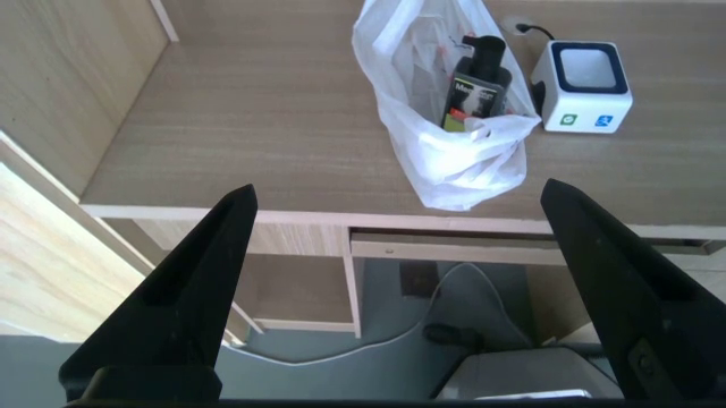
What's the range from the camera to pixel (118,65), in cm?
about 48.6 centimeters

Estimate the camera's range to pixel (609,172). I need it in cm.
about 45.9 centimeters

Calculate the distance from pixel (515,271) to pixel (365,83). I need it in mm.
about 821 millimeters

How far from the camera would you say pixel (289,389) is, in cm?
about 95.1 centimeters

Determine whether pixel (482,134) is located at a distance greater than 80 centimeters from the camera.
nope

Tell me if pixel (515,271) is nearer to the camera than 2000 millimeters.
yep

